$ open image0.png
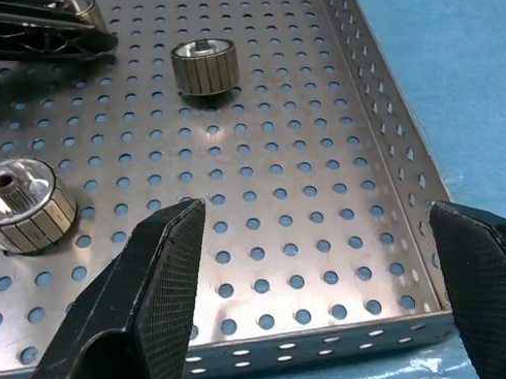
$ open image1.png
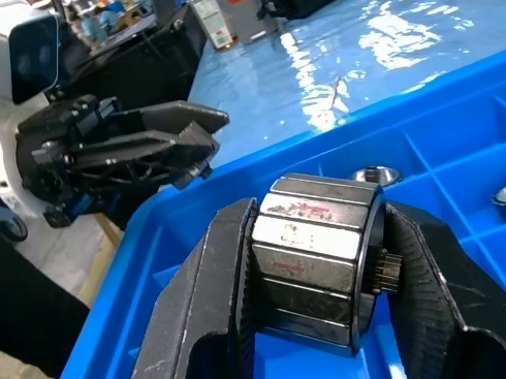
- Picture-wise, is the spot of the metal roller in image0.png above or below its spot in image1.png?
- above
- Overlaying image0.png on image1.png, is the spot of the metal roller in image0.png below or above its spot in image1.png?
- above
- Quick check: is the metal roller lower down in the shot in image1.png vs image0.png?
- yes
